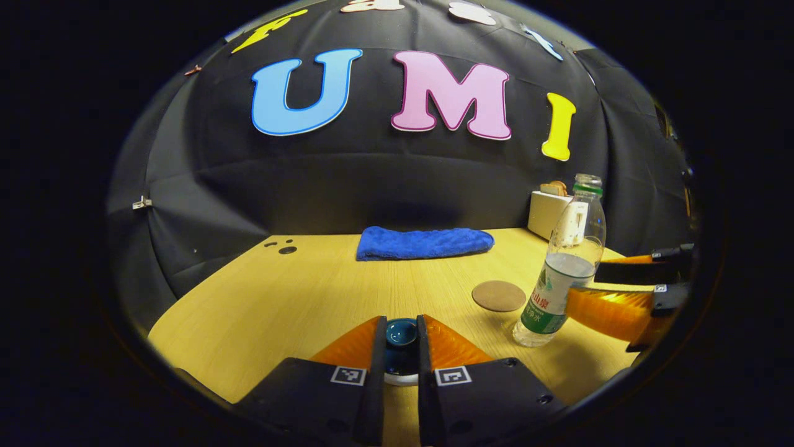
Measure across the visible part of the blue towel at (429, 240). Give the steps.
Physical size ≈ 34.1 cm
Opposite edges: (359, 243), (493, 239)
Apparent size = √((493 - 359)² + (243 - 239)²) = 134 px
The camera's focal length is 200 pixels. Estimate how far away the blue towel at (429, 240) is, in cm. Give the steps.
Distance = focal length × physical size / apparent size = 200 × 34.1 / 134 = 50.9 cm
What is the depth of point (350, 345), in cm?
9.0
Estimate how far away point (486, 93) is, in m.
0.407
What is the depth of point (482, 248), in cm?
44.9
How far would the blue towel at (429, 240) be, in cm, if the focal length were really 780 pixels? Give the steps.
Distance = focal length × physical size / apparent size = 780 × 34.1 / 134 = 198.5 cm
